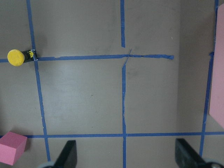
[request] how far is the hand from the pink cube at 12,148 at the finger tips
(Unit: mm) Just the number.
[reply] 422
